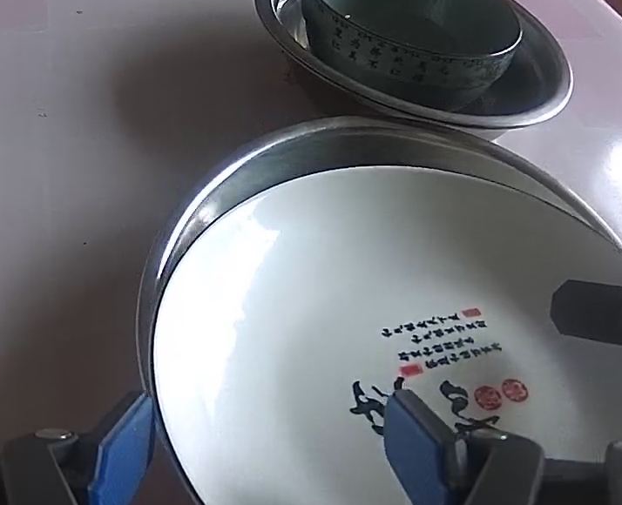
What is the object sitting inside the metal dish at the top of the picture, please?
A green bowl with dark characters
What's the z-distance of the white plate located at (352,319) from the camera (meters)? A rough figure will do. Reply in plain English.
That's 0.21 m.
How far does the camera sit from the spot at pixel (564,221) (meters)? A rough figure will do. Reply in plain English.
Looks like 0.22 m.
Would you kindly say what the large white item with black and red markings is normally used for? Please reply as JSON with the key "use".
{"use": "serving or holding food"}
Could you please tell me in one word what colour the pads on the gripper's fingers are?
Blue
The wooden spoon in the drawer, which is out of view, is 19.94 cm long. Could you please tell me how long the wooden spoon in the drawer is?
The wooden spoon in the drawer is 19.94 cm long.
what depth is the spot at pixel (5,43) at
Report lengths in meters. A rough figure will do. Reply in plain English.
I'd estimate 0.32 m.
